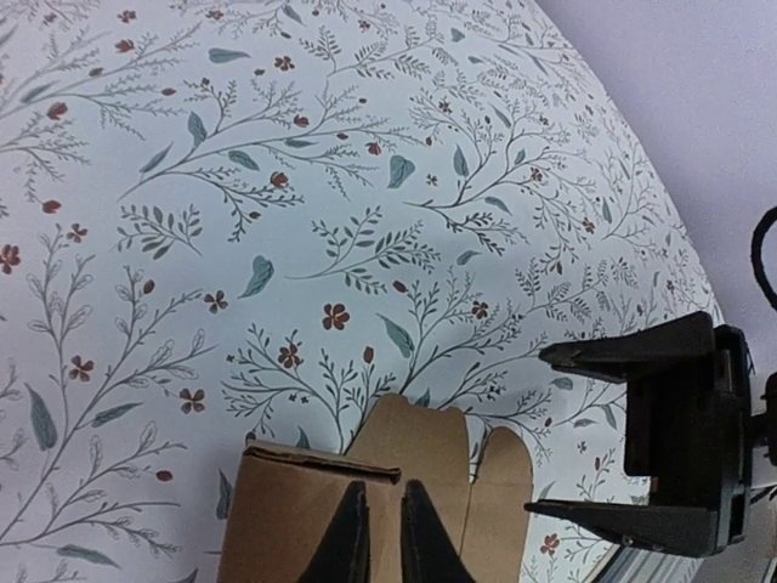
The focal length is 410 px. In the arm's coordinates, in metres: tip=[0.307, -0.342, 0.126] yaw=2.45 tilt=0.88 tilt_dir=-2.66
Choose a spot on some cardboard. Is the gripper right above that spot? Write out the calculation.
Cardboard: pixel (289, 488)
Spot straight below the gripper: (284, 462)
Offset right in the picture ≈ -0.017 m
Offset up in the picture ≈ -0.001 m
Picture right, in the arm's axes = (cos(yaw), sin(yaw)) = (cos(2.45), sin(2.45)) = (-0.770, 0.638)
Picture up, in the arm's axes = (-sin(yaw), cos(yaw)) = (-0.638, -0.770)
Move = offset right * picture right + offset up * picture up = -0.017 * (-0.770, 0.638) + (-0.001) * (-0.638, -0.770) = (0.014, -0.010) m
Goal = tip + move = (0.307, -0.342) + (0.014, -0.010) = (0.321, -0.352) m
Length of the move = sqrt(0.014^2 + (-0.010)^2) = 0.017 m
Lined up (within 0.02 m)? 0.017 < 0.02, so yes
